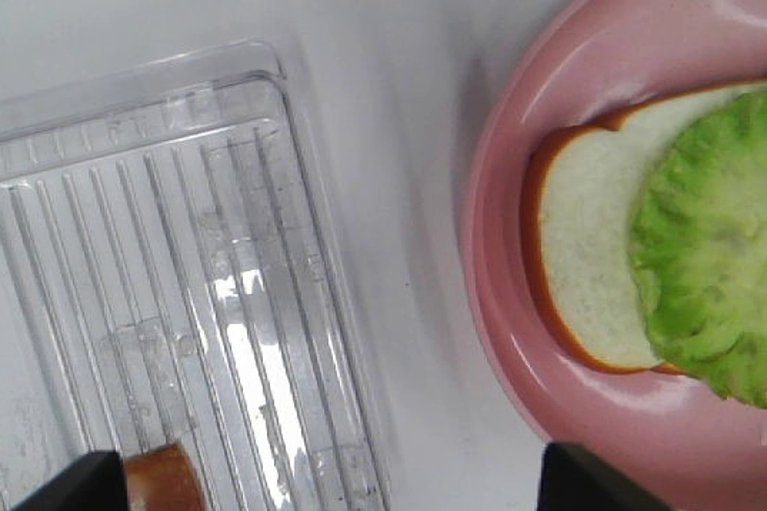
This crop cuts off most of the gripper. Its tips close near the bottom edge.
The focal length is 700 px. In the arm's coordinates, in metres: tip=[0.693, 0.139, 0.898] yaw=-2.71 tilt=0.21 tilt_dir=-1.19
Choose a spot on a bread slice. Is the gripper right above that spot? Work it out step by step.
Bread slice: pixel (587, 170)
Spot straight below the gripper: (317, 328)
Offset right in the picture ≈ 0.097 m
Offset up in the picture ≈ 0.063 m
Picture right, in the arm's axes = (cos(yaw), sin(yaw)) = (cos(-2.71), sin(-2.71)) = (-0.908, -0.418)
Picture up, in the arm's axes = (-sin(yaw), cos(yaw)) = (0.418, -0.908)
Move = offset right × picture right + offset up × picture up = 0.097 × (-0.908, -0.418) + 0.063 × (0.418, -0.908) = (-0.062, -0.098) m
Goal = tip + move = (0.693, 0.139) + (-0.062, -0.098) = (0.631, 0.041) m
Distance to move = √((-0.062)² + (-0.098)²) = 0.116 m
Lined up (within 0.02 m)? 0.116 ≥ 0.02, so no
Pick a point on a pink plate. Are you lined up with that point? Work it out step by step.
Pink plate: pixel (709, 453)
Spot straight below the gripper: (317, 328)
Offset right in the picture ≈ 0.157 m
Offset up in the picture ≈ -0.047 m
Picture right, in the arm's axes = (cos(yaw), sin(yaw)) = (cos(-2.71), sin(-2.71)) = (-0.908, -0.418)
Picture up, in the arm's axes = (-sin(yaw), cos(yaw)) = (0.418, -0.908)
Move = offset right × picture right + offset up × picture up = 0.157 × (-0.908, -0.418) + (-0.047) × (0.418, -0.908) = (-0.162, -0.023) m
Goal = tip + move = (0.693, 0.139) + (-0.162, -0.023) = (0.531, 0.116) m
Distance to move = √((-0.162)² + (-0.023)²) = 0.164 m
Lined up (within 0.02 m)? 0.164 ≥ 0.02, so no
